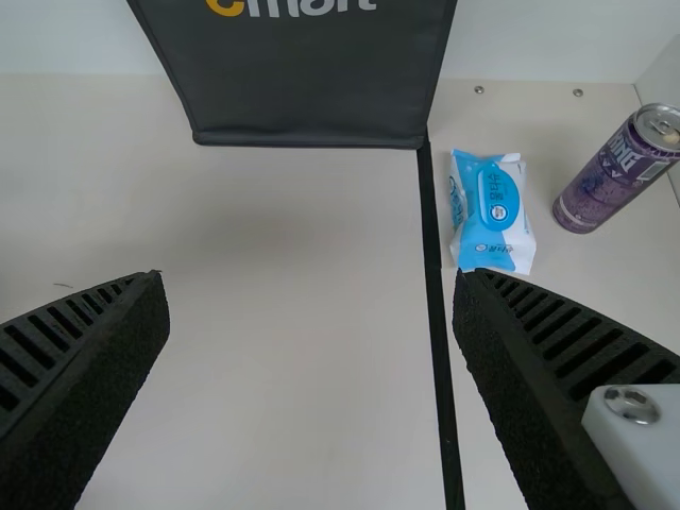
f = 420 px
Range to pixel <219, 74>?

0.444 m

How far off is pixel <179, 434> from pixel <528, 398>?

0.401 m

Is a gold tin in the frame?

no

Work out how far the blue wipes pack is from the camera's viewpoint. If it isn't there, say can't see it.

0.440 m

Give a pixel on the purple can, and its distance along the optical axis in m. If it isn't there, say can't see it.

<616, 176>, 0.398 m

